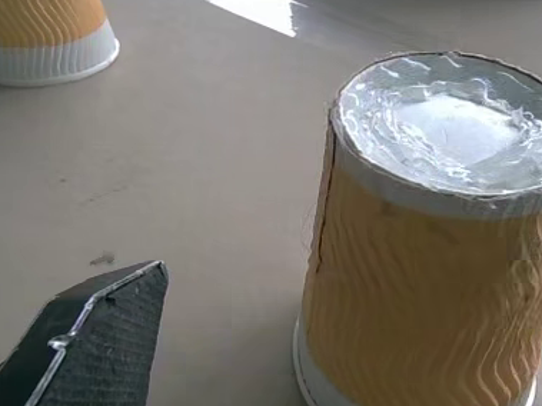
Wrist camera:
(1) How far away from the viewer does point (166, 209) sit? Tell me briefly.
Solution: Roughly 0.219 m from the viewpoint.
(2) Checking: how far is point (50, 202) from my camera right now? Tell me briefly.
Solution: Its depth is about 0.227 m.
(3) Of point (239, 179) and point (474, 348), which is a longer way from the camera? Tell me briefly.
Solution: Point (239, 179) sits farther back.
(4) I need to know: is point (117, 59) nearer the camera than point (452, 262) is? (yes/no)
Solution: No.
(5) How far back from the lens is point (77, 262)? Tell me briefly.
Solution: Point (77, 262) sits about 0.200 m away.
